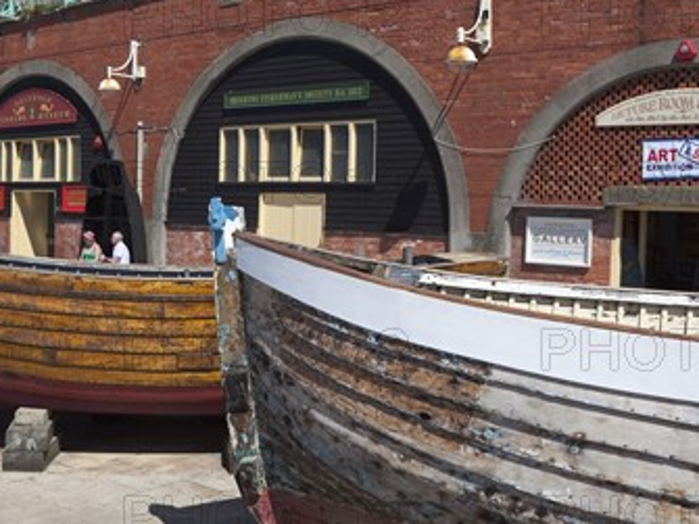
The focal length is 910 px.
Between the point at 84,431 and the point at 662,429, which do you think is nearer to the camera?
the point at 662,429

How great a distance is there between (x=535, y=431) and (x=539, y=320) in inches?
20.9

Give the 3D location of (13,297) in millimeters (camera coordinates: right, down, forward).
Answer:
(-2965, 312, 7950)

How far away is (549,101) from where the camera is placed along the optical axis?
42.5 ft

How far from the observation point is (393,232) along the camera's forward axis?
1486 centimetres

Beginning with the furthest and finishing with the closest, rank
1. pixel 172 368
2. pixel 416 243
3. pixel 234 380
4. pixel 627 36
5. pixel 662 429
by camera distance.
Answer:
pixel 416 243 > pixel 627 36 > pixel 172 368 > pixel 234 380 > pixel 662 429

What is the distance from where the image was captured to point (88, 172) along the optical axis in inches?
788

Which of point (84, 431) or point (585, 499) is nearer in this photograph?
point (585, 499)

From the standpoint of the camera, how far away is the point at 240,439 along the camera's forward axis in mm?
5737

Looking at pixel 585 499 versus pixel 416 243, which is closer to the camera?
pixel 585 499

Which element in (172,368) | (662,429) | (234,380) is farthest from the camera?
(172,368)

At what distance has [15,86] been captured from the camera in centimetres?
2172

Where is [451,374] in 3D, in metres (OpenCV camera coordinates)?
(0.50, 0.55, 4.46)

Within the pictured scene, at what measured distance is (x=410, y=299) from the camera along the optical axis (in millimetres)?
4508

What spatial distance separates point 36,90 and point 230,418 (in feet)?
57.4

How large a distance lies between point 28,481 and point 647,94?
917 centimetres

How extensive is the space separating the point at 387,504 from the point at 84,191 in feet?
54.7

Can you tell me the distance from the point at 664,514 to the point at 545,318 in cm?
102

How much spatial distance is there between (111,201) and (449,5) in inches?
331

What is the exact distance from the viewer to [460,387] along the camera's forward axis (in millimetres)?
4451

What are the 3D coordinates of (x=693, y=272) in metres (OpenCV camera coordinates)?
(4.88, 0.14, 13.01)

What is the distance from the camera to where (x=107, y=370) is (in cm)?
786

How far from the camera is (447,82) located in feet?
45.7
